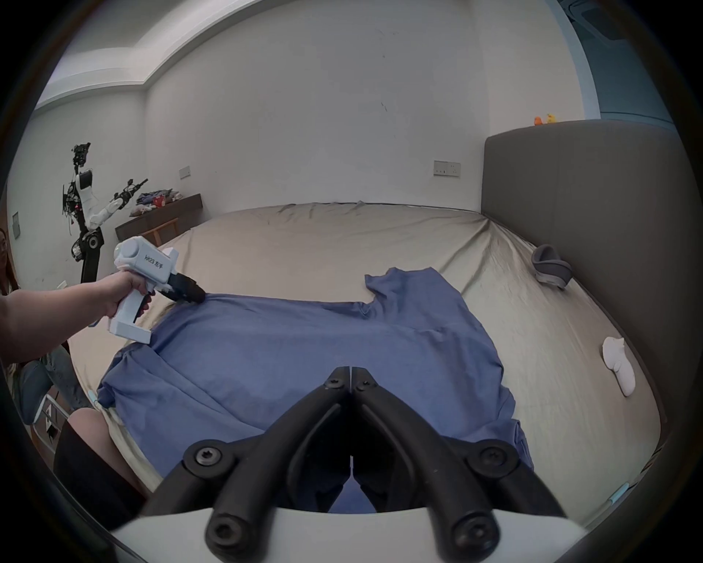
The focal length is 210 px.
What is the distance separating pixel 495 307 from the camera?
1.123 feet

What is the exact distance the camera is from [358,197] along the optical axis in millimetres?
1308

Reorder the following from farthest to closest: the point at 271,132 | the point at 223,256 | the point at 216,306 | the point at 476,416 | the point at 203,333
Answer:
1. the point at 271,132
2. the point at 223,256
3. the point at 216,306
4. the point at 203,333
5. the point at 476,416

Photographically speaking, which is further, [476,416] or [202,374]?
[202,374]

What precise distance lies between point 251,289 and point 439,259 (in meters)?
0.48

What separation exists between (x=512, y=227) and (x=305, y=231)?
938mm

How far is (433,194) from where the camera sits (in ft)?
3.94

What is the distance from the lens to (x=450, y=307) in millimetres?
328

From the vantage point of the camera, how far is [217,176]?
53.72 inches

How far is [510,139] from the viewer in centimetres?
63.6

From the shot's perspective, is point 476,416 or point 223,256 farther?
point 223,256

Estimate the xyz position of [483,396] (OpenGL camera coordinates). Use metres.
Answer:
(0.153, -0.133, -0.187)

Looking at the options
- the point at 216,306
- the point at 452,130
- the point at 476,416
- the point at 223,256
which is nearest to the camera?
the point at 476,416

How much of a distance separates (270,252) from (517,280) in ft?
2.37

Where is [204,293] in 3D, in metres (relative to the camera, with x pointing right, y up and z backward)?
(-0.336, -0.027, -0.397)

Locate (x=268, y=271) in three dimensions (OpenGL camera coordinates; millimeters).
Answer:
(-218, 28, -519)

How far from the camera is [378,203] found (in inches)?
51.34

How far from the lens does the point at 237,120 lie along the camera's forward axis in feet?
3.62

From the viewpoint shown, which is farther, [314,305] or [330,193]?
[330,193]

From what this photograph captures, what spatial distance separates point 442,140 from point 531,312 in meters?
1.18

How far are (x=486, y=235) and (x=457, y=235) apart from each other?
0.460 ft

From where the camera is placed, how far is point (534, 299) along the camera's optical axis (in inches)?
13.61

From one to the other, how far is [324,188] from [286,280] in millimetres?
1045
